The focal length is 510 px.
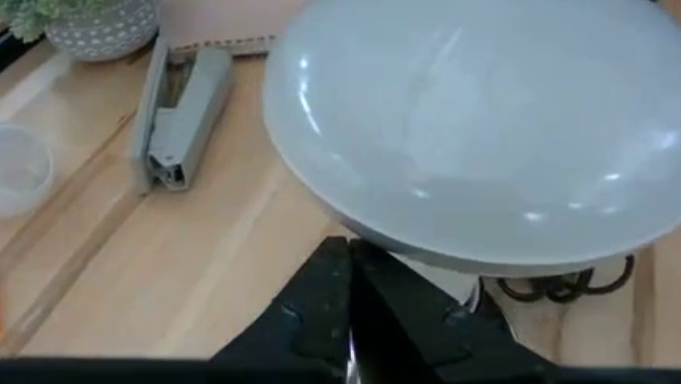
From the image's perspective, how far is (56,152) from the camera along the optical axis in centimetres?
33.1

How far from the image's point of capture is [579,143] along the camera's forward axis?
0.316 ft

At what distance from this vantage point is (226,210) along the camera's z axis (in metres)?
0.299

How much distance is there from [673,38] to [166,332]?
9.17 inches

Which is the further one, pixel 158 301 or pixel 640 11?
pixel 158 301

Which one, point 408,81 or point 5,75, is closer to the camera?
point 408,81

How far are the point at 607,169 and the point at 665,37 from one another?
0.041 m

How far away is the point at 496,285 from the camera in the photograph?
269mm

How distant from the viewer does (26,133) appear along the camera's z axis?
0.292 metres

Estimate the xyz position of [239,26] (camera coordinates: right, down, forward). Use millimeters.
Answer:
(-82, -133, 399)

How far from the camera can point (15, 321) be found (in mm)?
253

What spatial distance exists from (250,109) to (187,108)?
5.0cm

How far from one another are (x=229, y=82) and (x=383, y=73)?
0.889 ft

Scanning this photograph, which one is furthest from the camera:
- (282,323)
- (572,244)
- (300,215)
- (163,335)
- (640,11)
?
(300,215)

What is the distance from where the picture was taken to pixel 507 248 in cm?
9.0

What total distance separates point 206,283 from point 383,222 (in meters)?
0.197

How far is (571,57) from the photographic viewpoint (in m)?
0.107

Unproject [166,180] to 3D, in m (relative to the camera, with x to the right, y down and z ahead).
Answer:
(-0.107, -0.007, 0.303)

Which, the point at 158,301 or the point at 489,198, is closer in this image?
the point at 489,198

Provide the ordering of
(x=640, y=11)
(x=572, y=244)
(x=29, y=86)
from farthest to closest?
(x=29, y=86), (x=640, y=11), (x=572, y=244)

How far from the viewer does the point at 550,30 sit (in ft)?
0.363

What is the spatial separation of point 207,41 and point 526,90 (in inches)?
12.94

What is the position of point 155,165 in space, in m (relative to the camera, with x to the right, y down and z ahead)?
(-0.112, -0.016, 0.297)
